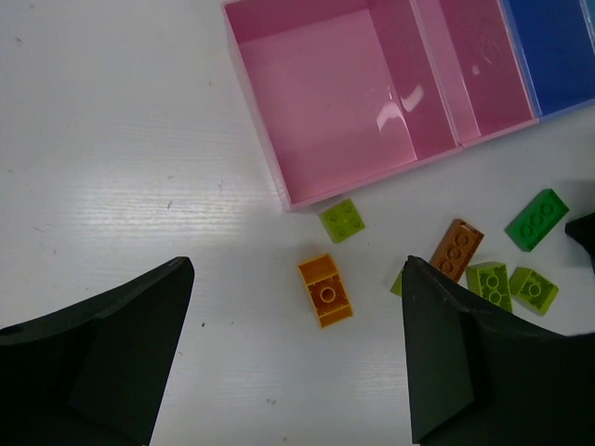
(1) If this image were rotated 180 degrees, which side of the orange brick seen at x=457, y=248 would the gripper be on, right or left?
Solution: Right.
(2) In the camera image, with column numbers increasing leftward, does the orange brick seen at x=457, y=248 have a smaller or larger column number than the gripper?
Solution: Smaller.
